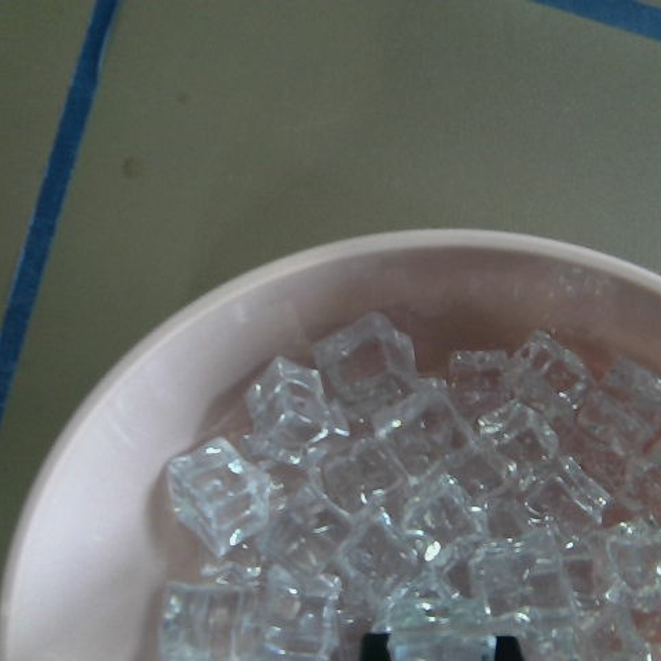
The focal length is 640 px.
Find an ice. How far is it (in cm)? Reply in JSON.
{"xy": [221, 492], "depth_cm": 19.0}
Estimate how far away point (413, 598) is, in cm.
17.6
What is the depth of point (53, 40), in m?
0.234
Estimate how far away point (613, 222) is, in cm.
22.4
